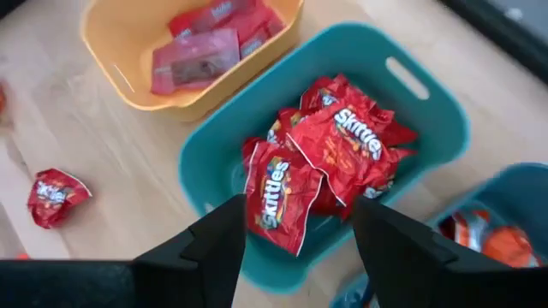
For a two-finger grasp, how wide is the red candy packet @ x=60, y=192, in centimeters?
6.3
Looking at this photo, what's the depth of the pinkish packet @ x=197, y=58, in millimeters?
317
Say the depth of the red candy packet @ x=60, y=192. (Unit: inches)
11.7
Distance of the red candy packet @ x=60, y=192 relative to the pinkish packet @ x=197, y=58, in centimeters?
20.8
